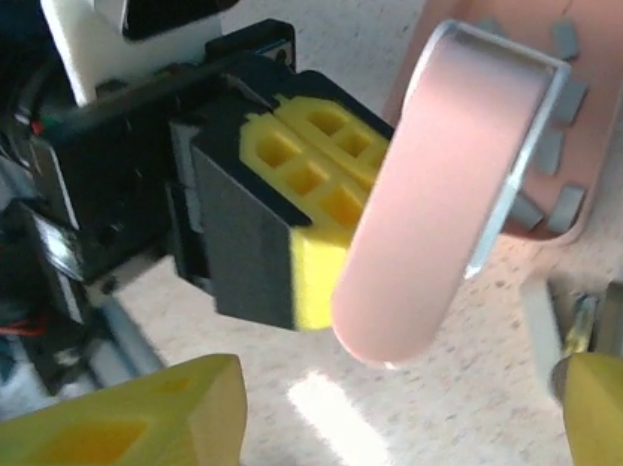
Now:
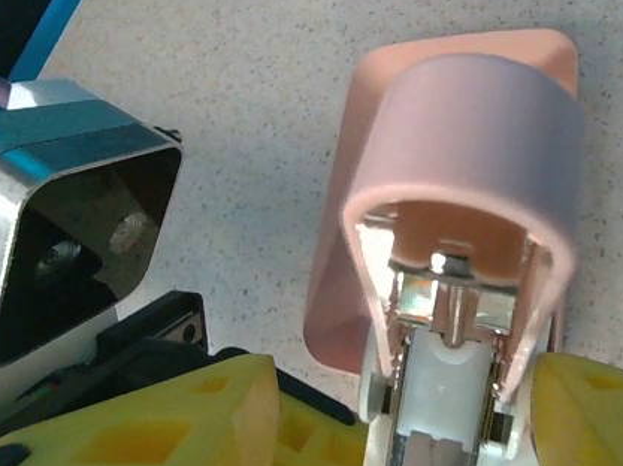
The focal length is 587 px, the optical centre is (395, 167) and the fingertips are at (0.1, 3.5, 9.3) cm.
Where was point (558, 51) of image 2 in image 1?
out of view
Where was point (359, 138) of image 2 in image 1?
[437, 18]
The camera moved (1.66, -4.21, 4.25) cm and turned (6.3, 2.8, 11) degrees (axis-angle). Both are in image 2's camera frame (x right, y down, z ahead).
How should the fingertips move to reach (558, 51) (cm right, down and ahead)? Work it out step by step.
In image 1: out of view, so can't triangulate
Estimated depth ≈ 30.0 cm
Right of the camera = (x - centre x) × depth / focal length = (558 - 395) × 30.0 / 587 = 8.3 cm
Down from the camera = (y - centre y) × depth / focal length = (51 - 167) × 30.0 / 587 = -5.9 cm
Offset = (right, down, depth) - fingertips = (8.3, -5.9, 30.0) - (0.1, 3.5, 9.3) = (8.2, -9.4, 20.7) cm
Is that point where the fingertips would close? no
